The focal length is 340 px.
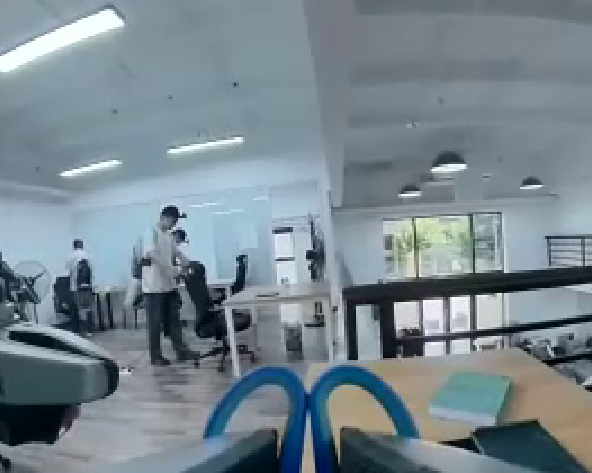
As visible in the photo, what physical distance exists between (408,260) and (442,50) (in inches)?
144.33

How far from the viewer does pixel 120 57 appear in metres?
3.667

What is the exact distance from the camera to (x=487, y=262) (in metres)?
6.139

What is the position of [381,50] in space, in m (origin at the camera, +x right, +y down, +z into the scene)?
(1.075, -2.400, 4.048)

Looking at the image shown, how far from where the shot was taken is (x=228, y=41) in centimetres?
373.2

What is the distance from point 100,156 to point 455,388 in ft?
23.274

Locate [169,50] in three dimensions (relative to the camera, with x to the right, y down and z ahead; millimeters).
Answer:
(-1502, -2232, 3728)

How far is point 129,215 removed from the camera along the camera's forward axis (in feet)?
19.256

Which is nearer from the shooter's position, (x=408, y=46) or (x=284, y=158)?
(x=408, y=46)

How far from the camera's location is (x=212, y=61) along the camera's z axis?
4123mm

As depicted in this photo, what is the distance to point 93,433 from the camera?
2.026 m

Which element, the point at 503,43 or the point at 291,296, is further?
the point at 503,43

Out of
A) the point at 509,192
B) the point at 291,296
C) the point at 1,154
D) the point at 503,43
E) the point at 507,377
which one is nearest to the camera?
the point at 507,377

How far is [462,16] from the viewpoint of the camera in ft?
10.758

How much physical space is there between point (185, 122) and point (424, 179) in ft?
14.798

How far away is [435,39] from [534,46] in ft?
4.711

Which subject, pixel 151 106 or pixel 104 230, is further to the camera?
pixel 104 230

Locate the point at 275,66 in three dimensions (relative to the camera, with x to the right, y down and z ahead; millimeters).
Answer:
(-281, -2303, 4393)

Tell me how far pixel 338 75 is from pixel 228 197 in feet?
13.801

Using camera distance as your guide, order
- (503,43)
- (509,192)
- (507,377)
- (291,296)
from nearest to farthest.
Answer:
(507,377)
(291,296)
(503,43)
(509,192)

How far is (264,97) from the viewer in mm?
5268

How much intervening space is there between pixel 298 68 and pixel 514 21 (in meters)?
2.793

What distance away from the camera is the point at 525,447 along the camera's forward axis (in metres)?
0.444
